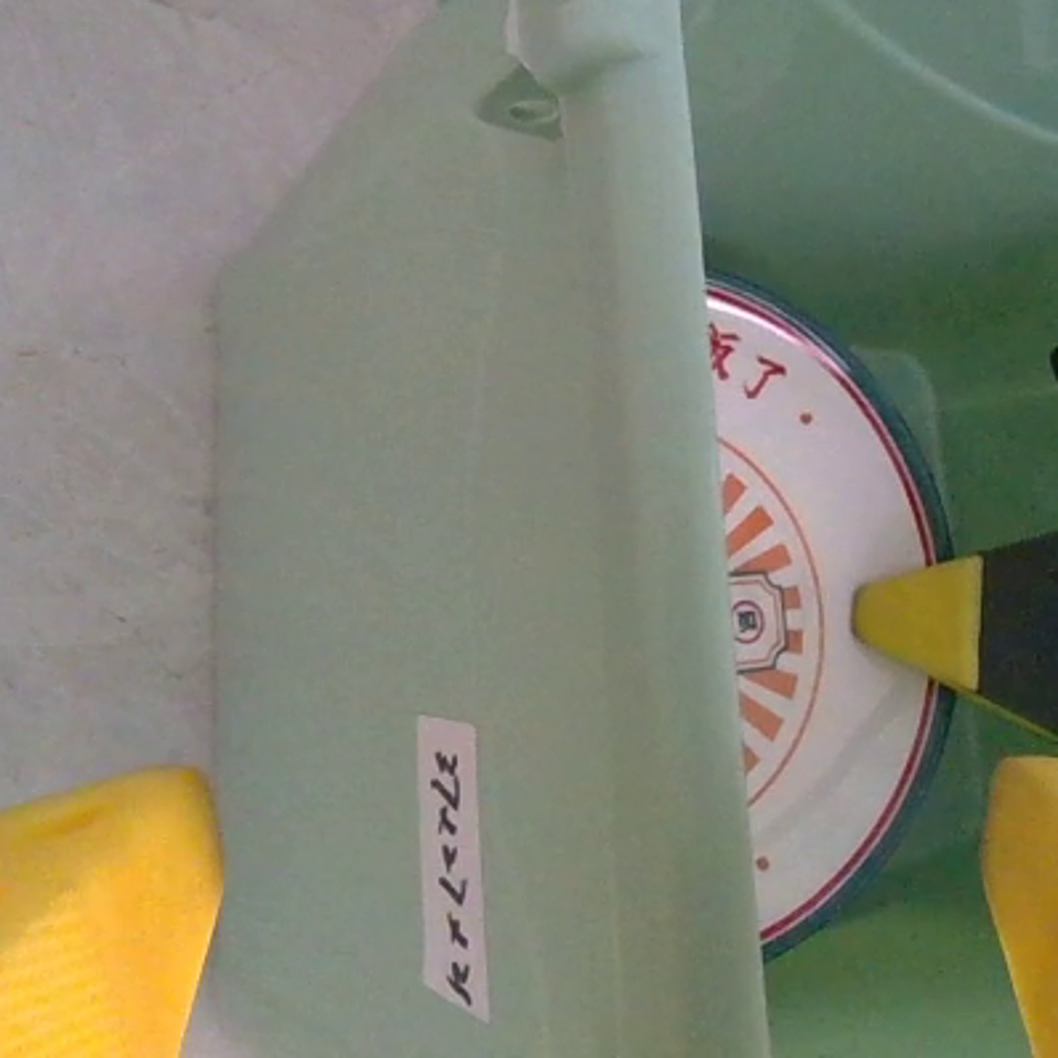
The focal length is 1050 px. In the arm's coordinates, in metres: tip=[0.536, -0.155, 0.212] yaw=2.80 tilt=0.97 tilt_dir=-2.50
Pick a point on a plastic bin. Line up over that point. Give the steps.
Plastic bin: pixel (998, 112)
Going straight down, the gripper lands at: (600, 818)
Error right in the image ≈ 0.155 m
Error up in the image ≈ 0.154 m
Image right, in the arm's axes = (cos(yaw), sin(yaw)) = (cos(2.80), sin(2.80)) = (-0.942, 0.335)
Image up, in the arm's axes = (-sin(yaw), cos(yaw)) = (-0.335, -0.942)
Move = error right × image right + error up × image up = 0.155 × (-0.942, 0.335) + 0.154 × (-0.335, -0.942) = (-0.198, -0.093) m
Target = tip + move = (0.536, -0.155) + (-0.198, -0.093) = (0.338, -0.248) m
Distance to move = √((-0.198)² + (-0.093)²) = 0.219 m
Lined up already (within 0.02 m)? 0.219 ≥ 0.02, so no
